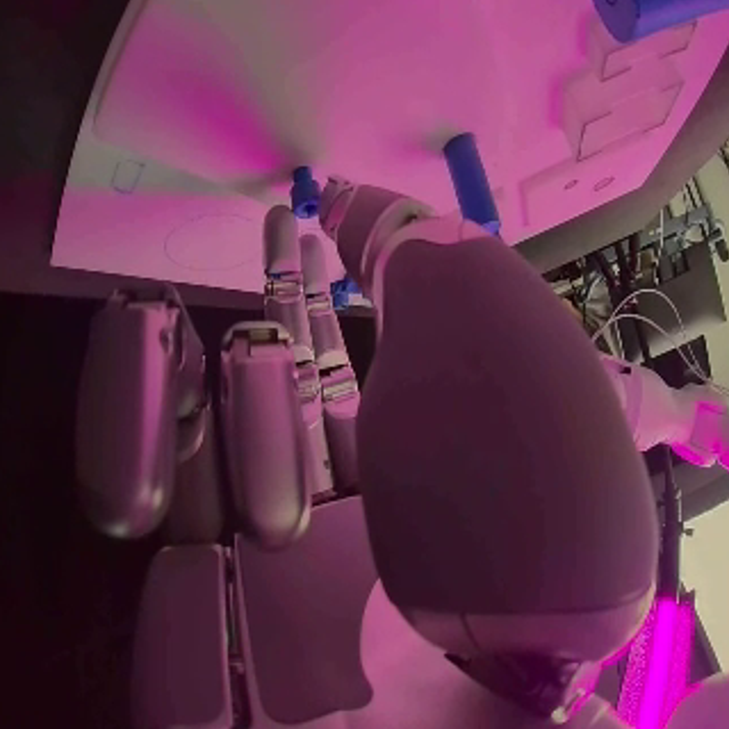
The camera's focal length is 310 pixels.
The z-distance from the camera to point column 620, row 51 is 71 millimetres.
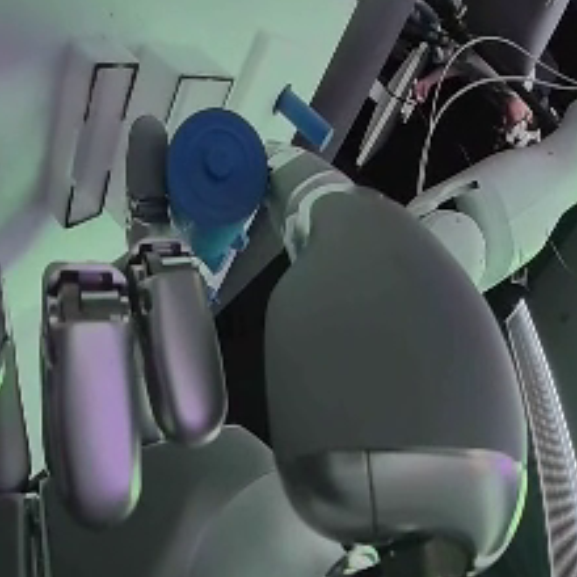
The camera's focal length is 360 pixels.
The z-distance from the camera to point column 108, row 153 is 107 millimetres.
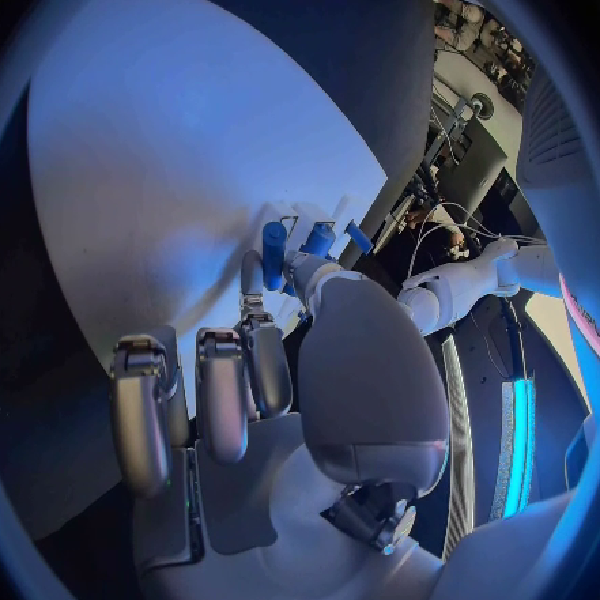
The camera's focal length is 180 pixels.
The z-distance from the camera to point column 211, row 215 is 79 millimetres.
